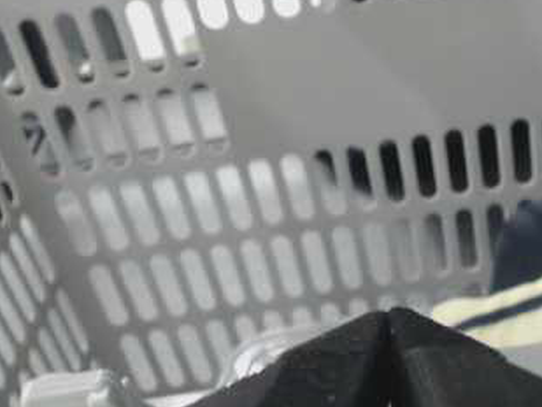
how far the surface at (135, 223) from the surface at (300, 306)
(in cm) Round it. approx. 9 cm
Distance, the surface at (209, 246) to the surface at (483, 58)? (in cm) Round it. approx. 15 cm
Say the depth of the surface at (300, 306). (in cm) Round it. approx. 55 cm
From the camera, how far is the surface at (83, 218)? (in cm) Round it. approx. 55 cm
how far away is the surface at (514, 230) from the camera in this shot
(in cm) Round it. approx. 50 cm
